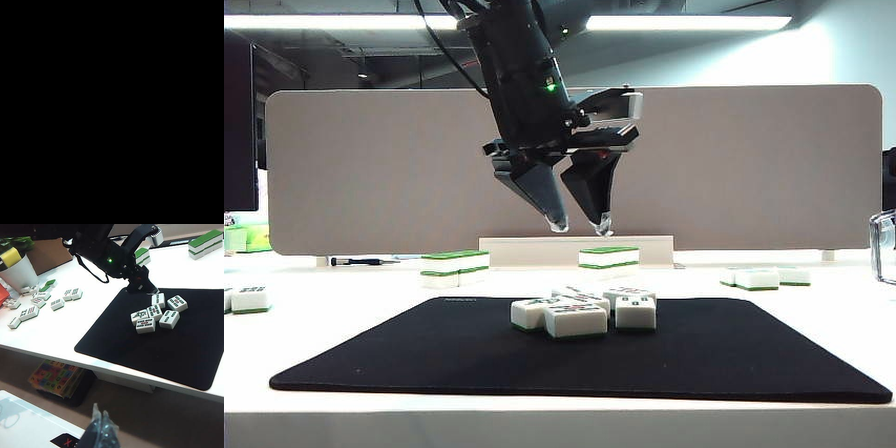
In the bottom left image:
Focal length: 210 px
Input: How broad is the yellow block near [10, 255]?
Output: 3.0 inches
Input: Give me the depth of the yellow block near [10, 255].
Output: 35.3 inches
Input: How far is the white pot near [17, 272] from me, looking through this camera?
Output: 36.7 inches
